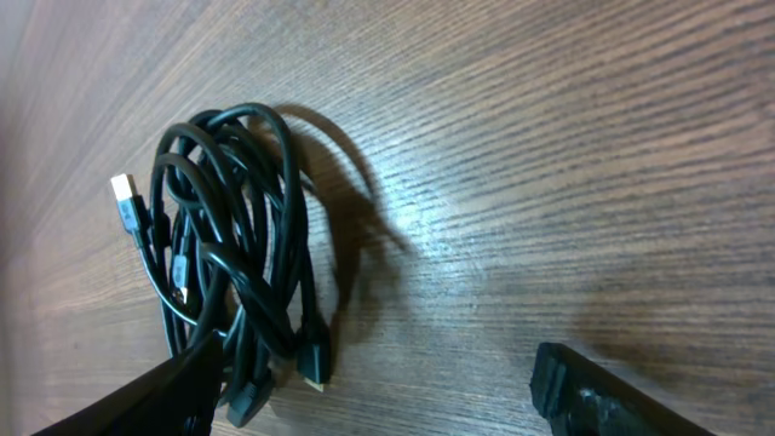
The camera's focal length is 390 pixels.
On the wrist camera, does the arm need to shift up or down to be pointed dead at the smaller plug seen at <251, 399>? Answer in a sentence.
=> Move the hand down.
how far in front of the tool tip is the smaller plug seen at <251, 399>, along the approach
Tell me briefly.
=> 45 mm.
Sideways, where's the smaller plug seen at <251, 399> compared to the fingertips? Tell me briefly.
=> Should be 56 mm left.
